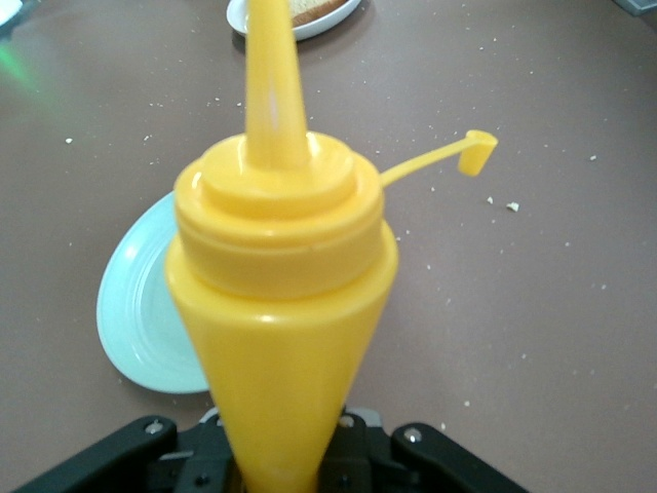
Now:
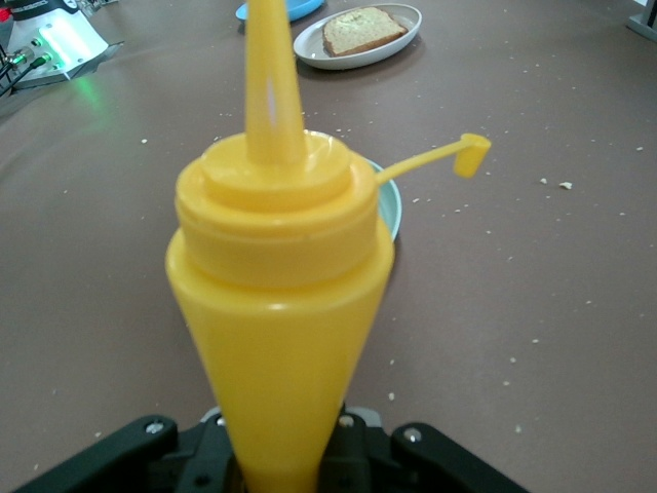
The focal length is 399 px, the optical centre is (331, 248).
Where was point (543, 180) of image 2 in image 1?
[490, 199]
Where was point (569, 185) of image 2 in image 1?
[516, 206]
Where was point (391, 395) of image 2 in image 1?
hidden
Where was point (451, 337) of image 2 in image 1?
[383, 397]
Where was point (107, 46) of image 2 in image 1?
[21, 5]
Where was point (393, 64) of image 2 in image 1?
[339, 35]
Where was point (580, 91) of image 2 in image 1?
[538, 78]
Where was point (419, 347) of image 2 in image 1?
hidden
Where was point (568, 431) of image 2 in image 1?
out of view
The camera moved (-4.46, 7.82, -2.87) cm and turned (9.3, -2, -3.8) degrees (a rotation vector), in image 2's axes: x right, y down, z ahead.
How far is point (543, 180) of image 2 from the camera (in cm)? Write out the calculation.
Same point in image 1: (490, 199)
Lens distortion: small
Corrected for the turn = (490, 199) rotated by (-9.3, 2, 3.8) degrees = (506, 275)
Parallax in y = 275 - 180 = 95 px
Pixels from centre = 275 - 248 = 27 px
Depth = (focal length * move down - pixels from centre * move ahead) / parallax = (399 * 7.82 - 27 * (-2.87)) / 95 = (3120.18 - (-77.49)) / 95 = 3197.67 / 95 = 33.7 cm
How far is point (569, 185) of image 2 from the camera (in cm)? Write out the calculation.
Same point in image 1: (516, 206)
Lens distortion: small
Corrected for the turn = (516, 206) rotated by (-9.3, 2, 3.8) degrees = (533, 284)
Parallax in y = 284 - 185 = 99 px
Pixels from centre = 284 - 248 = 36 px
Depth = (focal length * move down - pixels from centre * move ahead) / parallax = (399 * 7.82 - 36 * (-2.87)) / 99 = (3120.18 - (-103.32)) / 99 = 3223.5 / 99 = 32.6 cm
